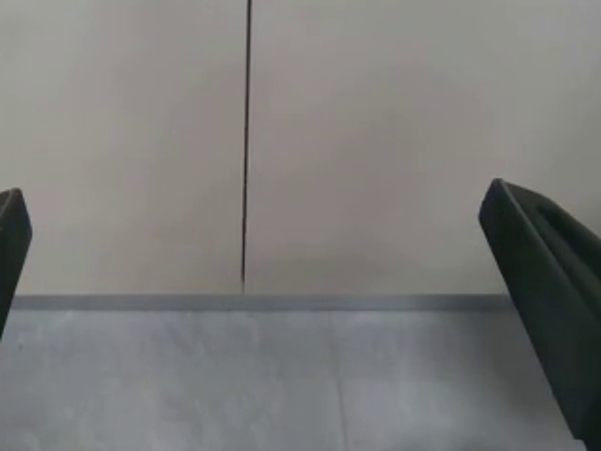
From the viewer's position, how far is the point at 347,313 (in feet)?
2.691

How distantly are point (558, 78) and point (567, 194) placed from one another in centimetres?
14.9

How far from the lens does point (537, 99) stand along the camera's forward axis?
0.535m

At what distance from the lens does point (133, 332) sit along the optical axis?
0.755m

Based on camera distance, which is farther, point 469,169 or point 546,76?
point 469,169

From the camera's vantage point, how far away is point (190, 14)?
1.418ft

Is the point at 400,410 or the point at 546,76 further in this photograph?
the point at 400,410

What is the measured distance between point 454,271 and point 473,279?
2.8 cm

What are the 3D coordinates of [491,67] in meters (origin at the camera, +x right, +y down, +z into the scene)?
(0.145, -0.123, 0.504)

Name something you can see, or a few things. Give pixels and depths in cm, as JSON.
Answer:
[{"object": "cabinet doors", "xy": [245, 74], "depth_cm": 47.8}]

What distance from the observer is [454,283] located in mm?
722

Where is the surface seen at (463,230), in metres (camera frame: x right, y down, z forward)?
(0.160, 0.005, 0.653)

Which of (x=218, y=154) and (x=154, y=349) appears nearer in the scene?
(x=218, y=154)

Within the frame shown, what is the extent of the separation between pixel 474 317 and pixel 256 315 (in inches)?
11.19

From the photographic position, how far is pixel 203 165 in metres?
0.545

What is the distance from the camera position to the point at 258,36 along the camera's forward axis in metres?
0.455

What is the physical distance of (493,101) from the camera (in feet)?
1.742

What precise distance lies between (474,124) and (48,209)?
390mm
